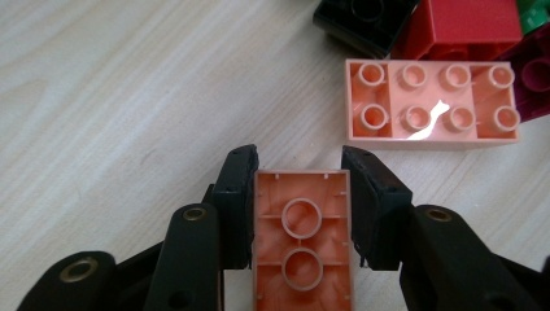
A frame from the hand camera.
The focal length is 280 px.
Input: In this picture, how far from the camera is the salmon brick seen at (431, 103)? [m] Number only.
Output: 0.106
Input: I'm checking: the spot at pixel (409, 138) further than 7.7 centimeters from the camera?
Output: yep
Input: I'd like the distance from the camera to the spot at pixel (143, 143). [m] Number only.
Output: 0.122
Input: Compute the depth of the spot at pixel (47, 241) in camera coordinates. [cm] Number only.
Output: 11.6
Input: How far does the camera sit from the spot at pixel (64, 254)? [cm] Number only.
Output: 11.5
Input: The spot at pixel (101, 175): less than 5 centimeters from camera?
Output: nope
